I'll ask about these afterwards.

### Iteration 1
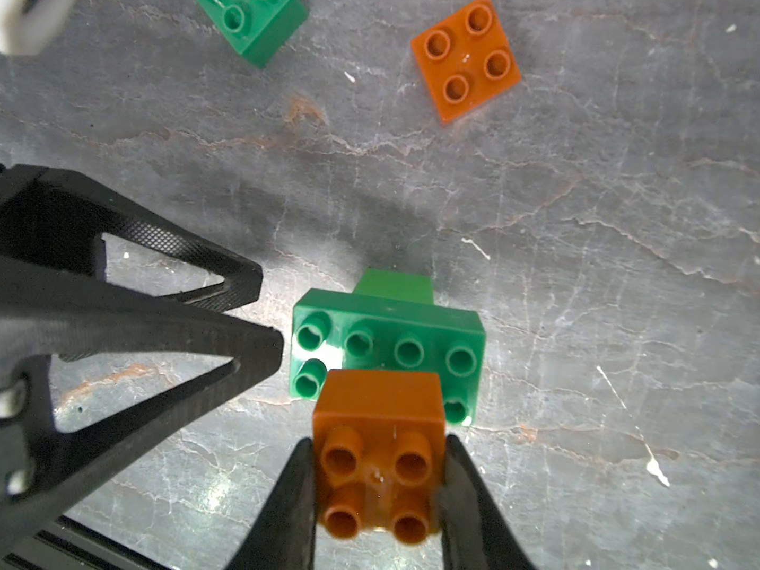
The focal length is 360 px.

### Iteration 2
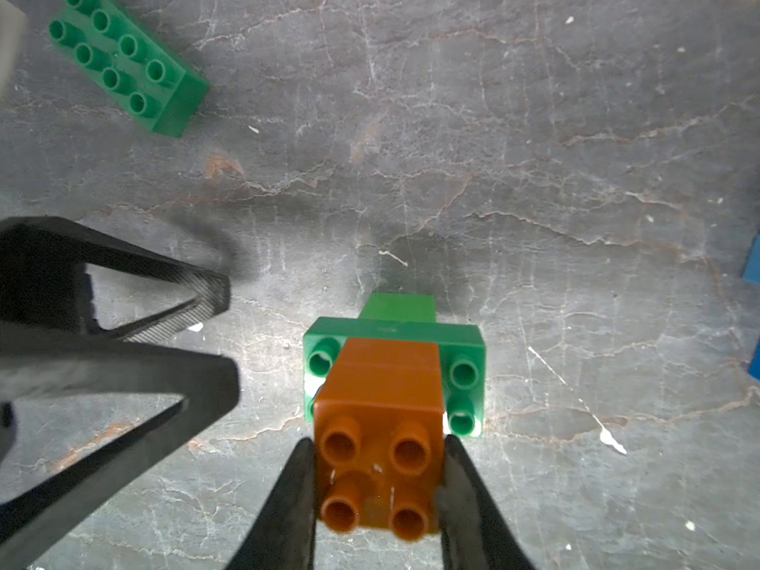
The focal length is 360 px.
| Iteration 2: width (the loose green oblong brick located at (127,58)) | 3.1 cm. |
